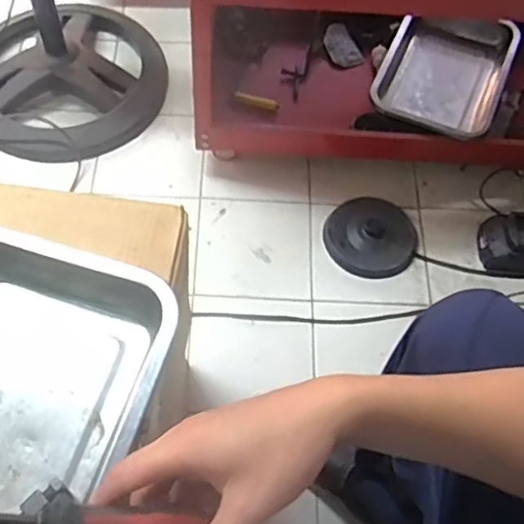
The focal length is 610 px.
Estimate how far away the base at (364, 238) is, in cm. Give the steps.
Endpoints: (322, 238), (418, 238)
Actual size ≈ 17.1 cm
Apparent size = 418 - 322 = 96 px
Distance from the camera = focal length * actual size / apparent size = 610 * 17.1 / 96 = 108.7 cm
